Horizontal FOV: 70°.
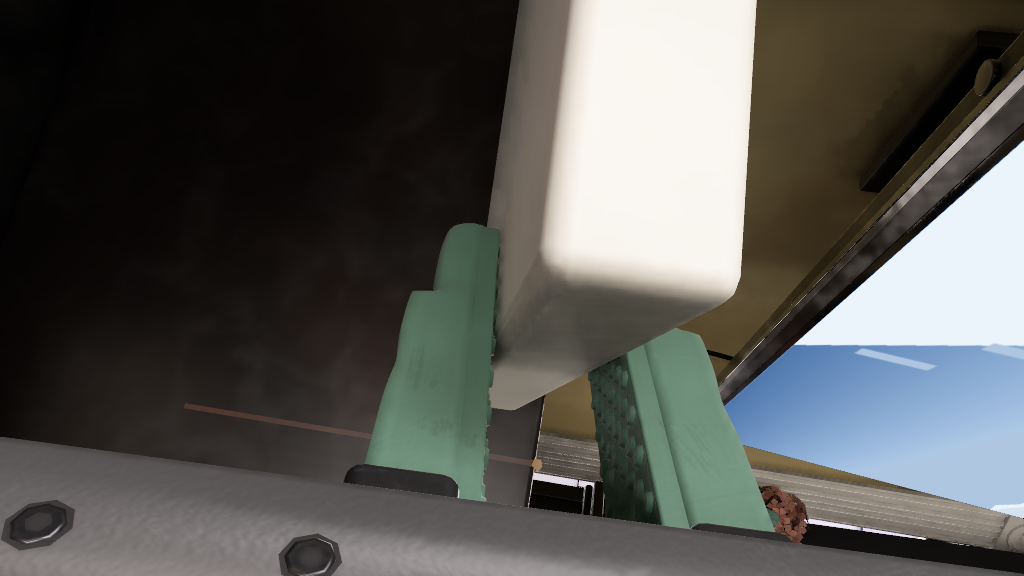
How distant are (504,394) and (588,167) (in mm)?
130

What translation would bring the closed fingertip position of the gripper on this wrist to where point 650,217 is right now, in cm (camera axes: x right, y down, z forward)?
(0.7, -0.5, -8.4)

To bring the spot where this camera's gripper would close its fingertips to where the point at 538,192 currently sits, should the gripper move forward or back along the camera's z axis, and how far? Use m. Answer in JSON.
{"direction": "back", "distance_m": 0.073}

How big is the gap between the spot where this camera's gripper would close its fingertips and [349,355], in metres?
0.165

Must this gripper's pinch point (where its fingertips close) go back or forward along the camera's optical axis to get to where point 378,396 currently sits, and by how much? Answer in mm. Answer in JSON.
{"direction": "forward", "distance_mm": 139}

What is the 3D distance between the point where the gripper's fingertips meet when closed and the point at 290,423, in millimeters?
178

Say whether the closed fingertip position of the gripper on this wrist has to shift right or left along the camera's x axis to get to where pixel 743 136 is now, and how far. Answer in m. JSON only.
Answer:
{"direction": "right", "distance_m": 0.017}

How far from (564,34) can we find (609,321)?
32mm

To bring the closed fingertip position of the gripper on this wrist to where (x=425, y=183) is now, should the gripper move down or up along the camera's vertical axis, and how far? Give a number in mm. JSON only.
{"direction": "up", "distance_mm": 43}

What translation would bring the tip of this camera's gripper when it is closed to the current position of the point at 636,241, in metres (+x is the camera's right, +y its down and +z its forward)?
(0.005, -0.002, -0.084)

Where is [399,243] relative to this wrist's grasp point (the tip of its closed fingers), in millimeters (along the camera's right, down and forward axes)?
(-54, -17, 157)

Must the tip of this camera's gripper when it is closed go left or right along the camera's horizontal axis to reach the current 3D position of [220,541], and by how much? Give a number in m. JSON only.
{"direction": "left", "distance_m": 0.029}

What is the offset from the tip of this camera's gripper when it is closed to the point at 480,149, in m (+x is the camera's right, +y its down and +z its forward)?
(-0.020, -0.059, 0.167)

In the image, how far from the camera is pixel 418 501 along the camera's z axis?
0.064 metres

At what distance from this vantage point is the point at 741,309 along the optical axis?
1.123 metres

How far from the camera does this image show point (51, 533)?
0.181 feet

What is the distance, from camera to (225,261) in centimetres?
31.4

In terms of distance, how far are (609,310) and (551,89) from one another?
0.026 metres

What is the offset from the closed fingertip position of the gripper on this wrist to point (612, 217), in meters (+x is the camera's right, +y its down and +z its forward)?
(0.003, -0.005, -0.084)

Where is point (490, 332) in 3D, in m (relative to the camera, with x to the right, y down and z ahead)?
(-0.003, 0.007, 0.113)
